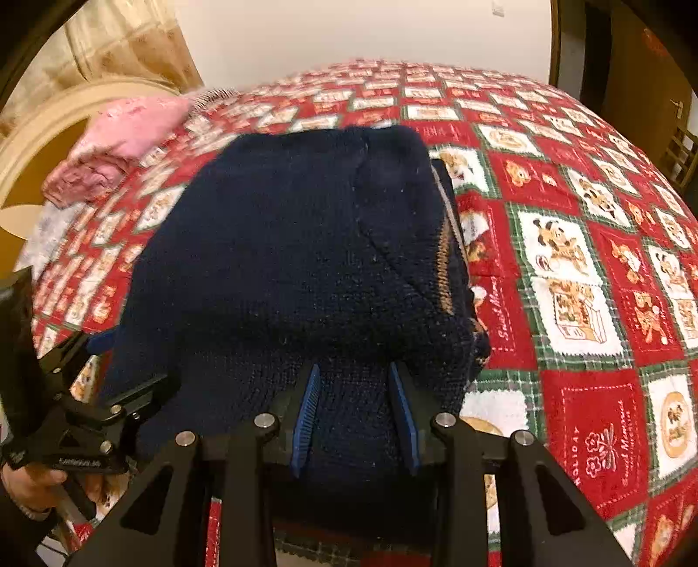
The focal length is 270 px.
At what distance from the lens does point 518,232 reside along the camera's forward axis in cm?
17.6

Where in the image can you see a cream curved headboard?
(52, 126)

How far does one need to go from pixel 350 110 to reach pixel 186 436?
496 mm

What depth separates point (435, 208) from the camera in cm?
13.3

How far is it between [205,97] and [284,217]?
1.303 metres

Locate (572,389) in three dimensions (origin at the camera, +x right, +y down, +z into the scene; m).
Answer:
(0.125, 0.051, 0.107)

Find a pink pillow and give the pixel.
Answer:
(131, 126)

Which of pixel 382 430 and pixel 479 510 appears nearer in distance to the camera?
pixel 479 510

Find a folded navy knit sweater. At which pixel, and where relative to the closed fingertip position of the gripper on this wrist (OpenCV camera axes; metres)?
(279, 261), offset (-0.039, -0.057, 0.005)

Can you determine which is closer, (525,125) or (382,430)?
(382,430)

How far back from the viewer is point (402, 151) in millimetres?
167

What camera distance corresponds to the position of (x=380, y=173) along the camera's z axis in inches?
6.13

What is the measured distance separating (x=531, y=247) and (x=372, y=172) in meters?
0.130

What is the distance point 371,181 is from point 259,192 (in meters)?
0.076

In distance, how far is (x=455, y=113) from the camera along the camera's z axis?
31.7cm

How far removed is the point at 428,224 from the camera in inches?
4.99

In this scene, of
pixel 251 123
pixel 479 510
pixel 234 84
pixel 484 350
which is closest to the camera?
pixel 479 510

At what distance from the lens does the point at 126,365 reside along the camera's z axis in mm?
131

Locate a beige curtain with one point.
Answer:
(126, 39)

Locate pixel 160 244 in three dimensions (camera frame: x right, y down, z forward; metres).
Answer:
(-0.143, -0.042, 0.158)

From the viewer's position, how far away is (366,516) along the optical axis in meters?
0.083
